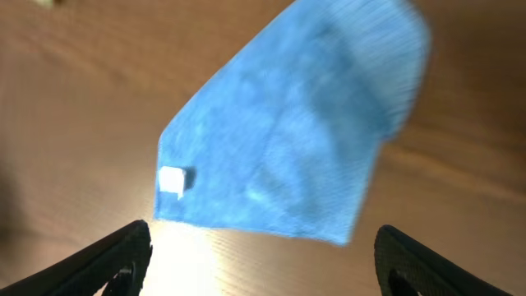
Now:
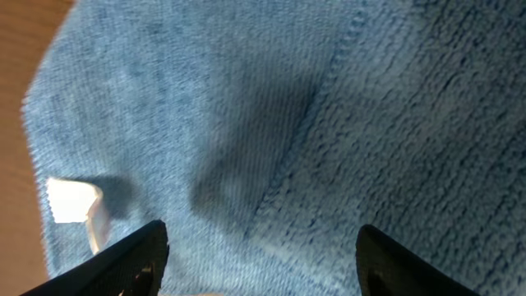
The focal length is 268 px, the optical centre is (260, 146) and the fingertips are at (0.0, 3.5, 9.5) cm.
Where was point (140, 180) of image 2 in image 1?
[202, 169]
